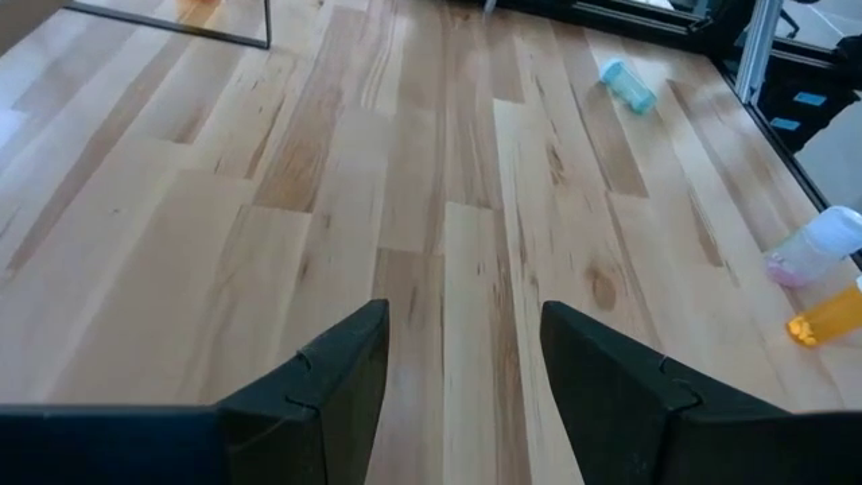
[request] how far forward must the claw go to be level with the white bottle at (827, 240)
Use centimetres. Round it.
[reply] 19 cm
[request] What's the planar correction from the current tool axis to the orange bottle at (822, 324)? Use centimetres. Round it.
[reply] right: 25 cm, down: 9 cm
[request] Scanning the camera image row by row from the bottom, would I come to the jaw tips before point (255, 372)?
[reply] no
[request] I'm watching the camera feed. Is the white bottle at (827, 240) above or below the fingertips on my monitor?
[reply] above
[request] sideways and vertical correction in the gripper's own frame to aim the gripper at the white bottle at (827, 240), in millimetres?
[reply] right: 263 mm, down: 43 mm
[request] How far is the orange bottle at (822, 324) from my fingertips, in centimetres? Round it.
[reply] 31 cm
